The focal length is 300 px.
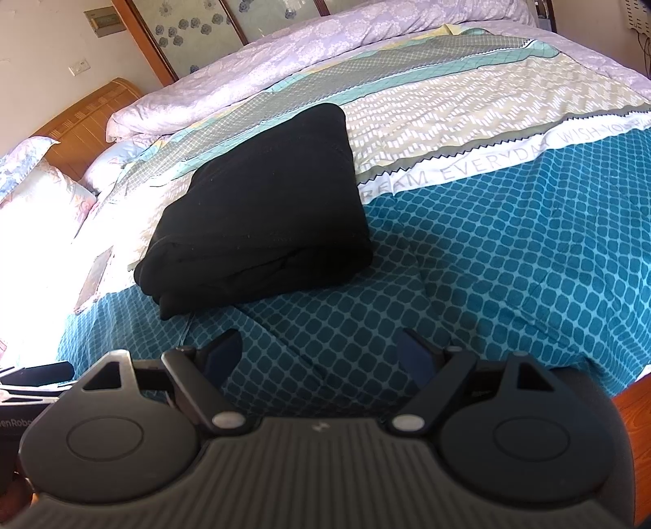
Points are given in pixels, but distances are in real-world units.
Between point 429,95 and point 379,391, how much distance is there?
45.3 cm

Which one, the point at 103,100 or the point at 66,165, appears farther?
the point at 103,100

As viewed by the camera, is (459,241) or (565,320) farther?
(459,241)

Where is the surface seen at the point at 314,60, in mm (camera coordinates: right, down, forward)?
(-16, -717, 907)

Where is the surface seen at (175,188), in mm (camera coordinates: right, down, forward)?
(-296, -153, 563)

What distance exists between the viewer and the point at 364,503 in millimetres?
34

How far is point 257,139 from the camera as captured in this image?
29.7 centimetres

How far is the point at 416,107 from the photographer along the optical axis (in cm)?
39.3

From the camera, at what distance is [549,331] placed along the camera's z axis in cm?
14.2

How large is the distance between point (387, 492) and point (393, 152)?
342 millimetres

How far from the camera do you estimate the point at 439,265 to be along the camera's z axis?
0.664 feet

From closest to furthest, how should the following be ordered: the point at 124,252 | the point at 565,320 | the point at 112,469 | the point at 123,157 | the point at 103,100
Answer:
the point at 112,469 < the point at 565,320 < the point at 124,252 < the point at 123,157 < the point at 103,100

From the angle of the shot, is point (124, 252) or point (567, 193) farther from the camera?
point (124, 252)

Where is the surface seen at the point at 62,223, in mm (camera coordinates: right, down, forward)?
(-836, -127, 724)

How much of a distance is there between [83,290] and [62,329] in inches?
3.44

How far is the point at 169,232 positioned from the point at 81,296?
1.165 ft

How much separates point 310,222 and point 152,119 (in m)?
1.25

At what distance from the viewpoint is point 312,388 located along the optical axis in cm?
18.5

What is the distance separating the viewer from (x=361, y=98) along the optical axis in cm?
49.5

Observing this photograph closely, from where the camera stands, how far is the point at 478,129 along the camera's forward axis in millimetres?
304

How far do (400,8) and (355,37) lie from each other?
0.685ft

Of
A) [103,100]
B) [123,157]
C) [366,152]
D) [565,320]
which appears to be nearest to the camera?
[565,320]

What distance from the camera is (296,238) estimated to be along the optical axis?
19.9 cm
